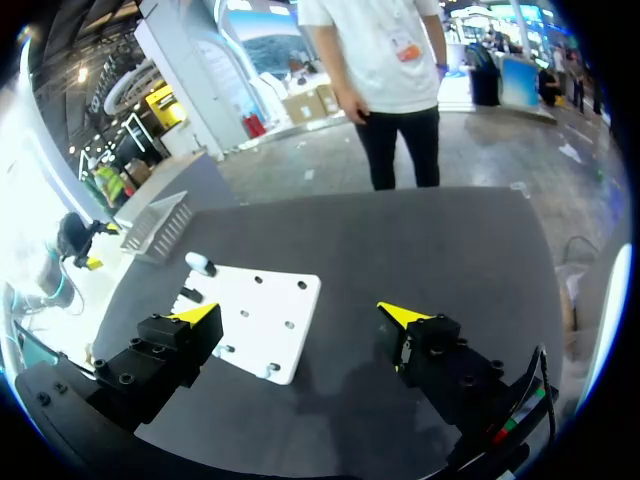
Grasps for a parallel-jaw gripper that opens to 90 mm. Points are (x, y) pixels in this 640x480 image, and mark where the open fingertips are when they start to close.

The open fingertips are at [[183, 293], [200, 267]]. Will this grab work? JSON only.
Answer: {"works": false, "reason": "finger_hits_object"}

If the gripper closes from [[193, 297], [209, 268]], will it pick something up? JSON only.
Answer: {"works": false, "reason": "finger_hits_object"}

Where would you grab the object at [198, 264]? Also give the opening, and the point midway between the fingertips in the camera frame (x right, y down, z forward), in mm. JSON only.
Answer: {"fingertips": [[193, 279], [209, 254]], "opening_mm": 60, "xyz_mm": [-208, 65, 375]}

